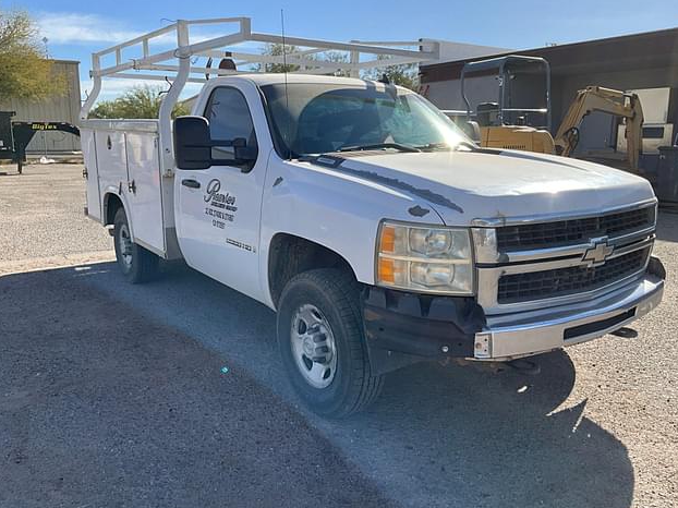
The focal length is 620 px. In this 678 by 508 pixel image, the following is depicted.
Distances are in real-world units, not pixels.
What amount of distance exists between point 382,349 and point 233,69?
451cm

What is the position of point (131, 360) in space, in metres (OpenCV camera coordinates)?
(-1.60, 0.82, 4.77)

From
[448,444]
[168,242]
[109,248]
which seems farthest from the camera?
[109,248]

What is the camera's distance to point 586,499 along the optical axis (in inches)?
119

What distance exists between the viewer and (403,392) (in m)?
4.18

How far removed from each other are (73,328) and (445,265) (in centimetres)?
386

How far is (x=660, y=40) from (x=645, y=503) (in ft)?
55.0

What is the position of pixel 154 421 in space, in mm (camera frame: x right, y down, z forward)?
(-1134, 1027, 3795)

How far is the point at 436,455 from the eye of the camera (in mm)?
3440

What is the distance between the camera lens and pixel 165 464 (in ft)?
10.9

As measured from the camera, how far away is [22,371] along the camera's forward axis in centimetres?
457

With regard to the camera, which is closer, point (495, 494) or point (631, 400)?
point (495, 494)

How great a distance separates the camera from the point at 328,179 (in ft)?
11.9

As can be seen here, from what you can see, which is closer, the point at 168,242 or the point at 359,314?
the point at 359,314

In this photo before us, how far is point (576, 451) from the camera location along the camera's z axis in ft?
11.3

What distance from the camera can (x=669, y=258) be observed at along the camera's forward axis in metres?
8.27

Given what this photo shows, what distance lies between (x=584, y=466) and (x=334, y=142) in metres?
2.61

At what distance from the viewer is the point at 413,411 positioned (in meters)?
3.93

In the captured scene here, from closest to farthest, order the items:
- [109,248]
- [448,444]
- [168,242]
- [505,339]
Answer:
[505,339] < [448,444] < [168,242] < [109,248]

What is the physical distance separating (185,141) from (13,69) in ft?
121

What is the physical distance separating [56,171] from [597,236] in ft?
86.6

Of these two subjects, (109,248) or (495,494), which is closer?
(495,494)

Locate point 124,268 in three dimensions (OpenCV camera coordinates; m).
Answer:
(-2.50, 0.17, 7.23)
